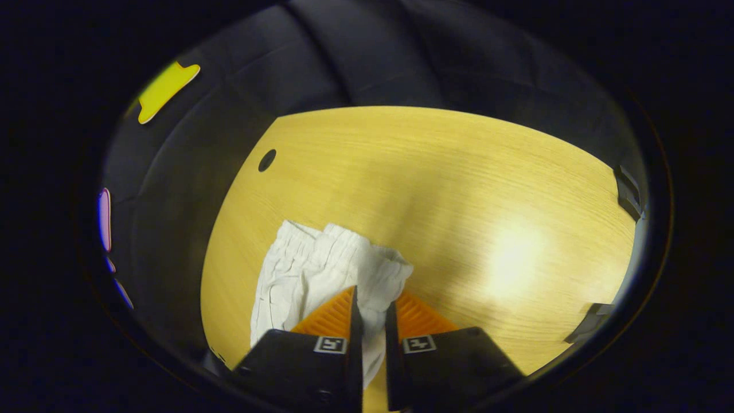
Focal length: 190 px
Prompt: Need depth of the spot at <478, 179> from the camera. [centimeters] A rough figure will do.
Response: Estimated at 13 centimeters.

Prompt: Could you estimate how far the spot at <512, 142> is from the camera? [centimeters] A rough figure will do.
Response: I'd estimate 12 centimeters.

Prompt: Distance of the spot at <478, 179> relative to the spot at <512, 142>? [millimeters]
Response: approx 63 millimeters

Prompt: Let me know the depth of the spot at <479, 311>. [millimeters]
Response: 95 millimeters, roughly.

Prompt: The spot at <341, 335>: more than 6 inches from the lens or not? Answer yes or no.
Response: no

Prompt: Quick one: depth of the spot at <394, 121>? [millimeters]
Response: 187 millimeters, roughly.

